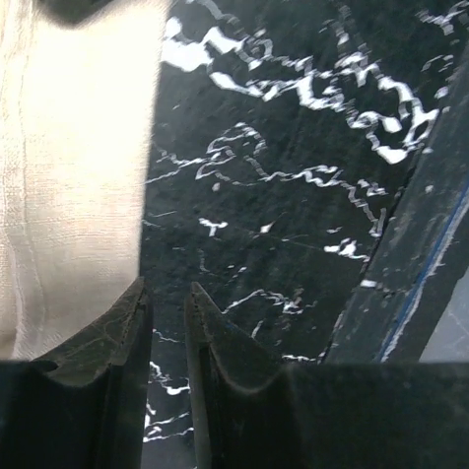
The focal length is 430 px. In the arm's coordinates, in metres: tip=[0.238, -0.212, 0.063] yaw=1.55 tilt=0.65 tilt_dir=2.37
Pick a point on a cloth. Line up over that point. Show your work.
Cloth: pixel (8, 264)
Going straight down, the gripper lands at: (117, 236)
Gap right in the picture: about -0.047 m
Gap up in the picture: about 0.000 m
Picture right, in the arm's axes = (cos(yaw), sin(yaw)) = (cos(1.55), sin(1.55)) = (0.021, 1.000)
Picture up, in the arm's axes = (-sin(yaw), cos(yaw)) = (-1.000, 0.021)
Move = gap right * picture right + gap up * picture up = -0.047 * (0.021, 1.000) + 0.000 * (-1.000, 0.021) = (-0.001, -0.047) m
New position = tip + move = (0.238, -0.212) + (-0.001, -0.047) = (0.237, -0.259) m
Distance to move = sqrt((-0.001)^2 + (-0.047)^2) = 0.047 m
Lined up before moving (within 0.02 m)? 0.047 >= 0.02, so no
